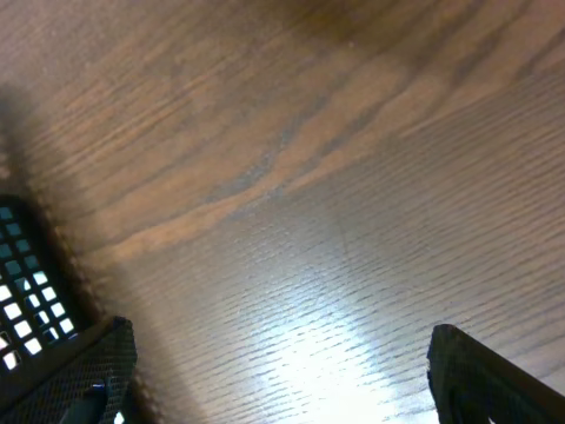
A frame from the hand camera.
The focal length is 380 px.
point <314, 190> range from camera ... 23.4 cm
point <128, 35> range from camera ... 24.0 cm
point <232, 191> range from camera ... 24.4 cm
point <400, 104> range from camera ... 21.8 cm
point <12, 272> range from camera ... 23.2 cm
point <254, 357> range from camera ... 25.9 cm
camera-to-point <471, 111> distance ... 21.2 cm
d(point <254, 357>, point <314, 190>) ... 12.1 cm
